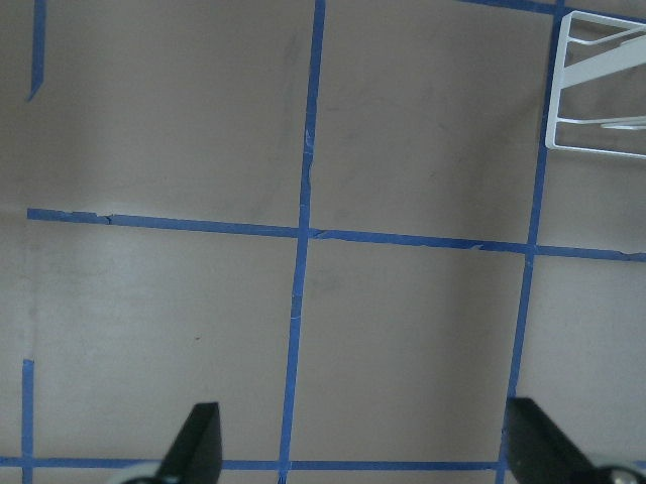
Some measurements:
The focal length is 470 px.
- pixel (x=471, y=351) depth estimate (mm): 491
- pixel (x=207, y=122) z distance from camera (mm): 432
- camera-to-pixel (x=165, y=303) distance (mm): 445
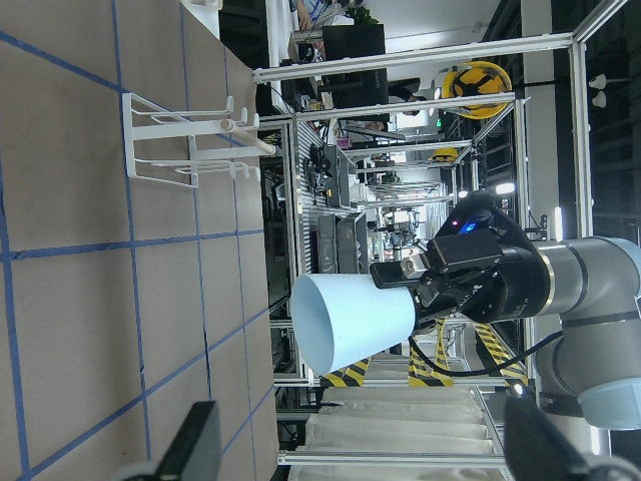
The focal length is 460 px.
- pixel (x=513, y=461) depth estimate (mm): 139
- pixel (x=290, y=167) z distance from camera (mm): 1894
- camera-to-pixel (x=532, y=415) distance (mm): 130
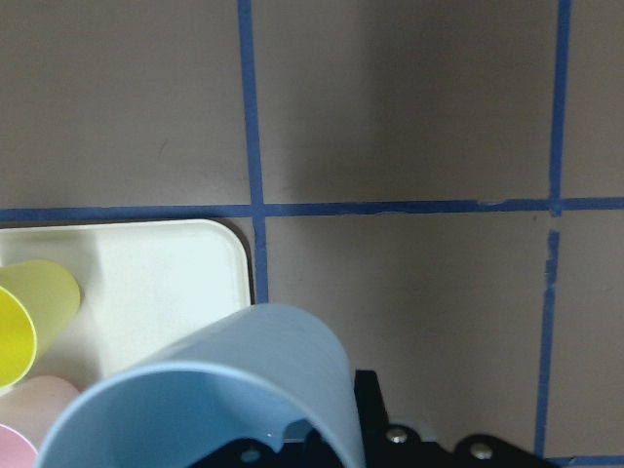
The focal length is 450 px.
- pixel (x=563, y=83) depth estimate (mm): 347
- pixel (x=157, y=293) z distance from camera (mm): 363
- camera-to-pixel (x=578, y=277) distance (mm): 379
